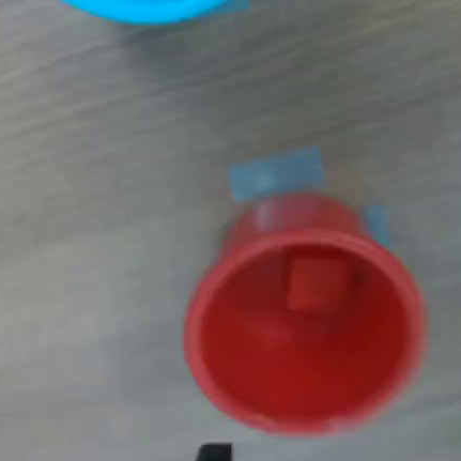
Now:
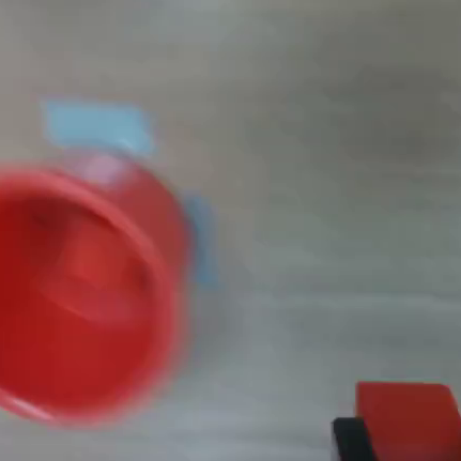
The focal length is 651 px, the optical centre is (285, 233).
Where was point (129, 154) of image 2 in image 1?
[293, 184]
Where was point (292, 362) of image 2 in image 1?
out of view
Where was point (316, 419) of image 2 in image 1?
out of view
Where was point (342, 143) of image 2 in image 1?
out of view
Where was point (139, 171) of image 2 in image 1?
[312, 197]
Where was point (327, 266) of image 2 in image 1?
out of view
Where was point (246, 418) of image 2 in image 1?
[448, 388]
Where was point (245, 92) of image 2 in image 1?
[388, 97]
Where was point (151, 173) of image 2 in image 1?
[318, 196]
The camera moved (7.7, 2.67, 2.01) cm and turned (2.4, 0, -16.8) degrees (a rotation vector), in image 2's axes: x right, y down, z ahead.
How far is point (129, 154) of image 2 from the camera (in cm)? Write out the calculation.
Same point in image 1: (293, 184)
Lens distortion: small
Without the rotation = (293, 184) rotated by (-2.4, 0, 16.8) degrees = (303, 215)
Disparity in x = 303 − 129 = 174 px
Pixels from centre = 303 − 285 = 18 px
Depth = (focal length × move right − pixels from centre × move ahead) / disparity = (651 × 7.7 − 18 × 2.01) / 174 = (5012.7 − 36.18) / 174 = 4976.52 / 174 = 28.6 cm
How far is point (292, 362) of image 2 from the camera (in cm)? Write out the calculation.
Same point in image 1: out of view, so can't triangulate
Estimated depth ≈ 31.8 cm
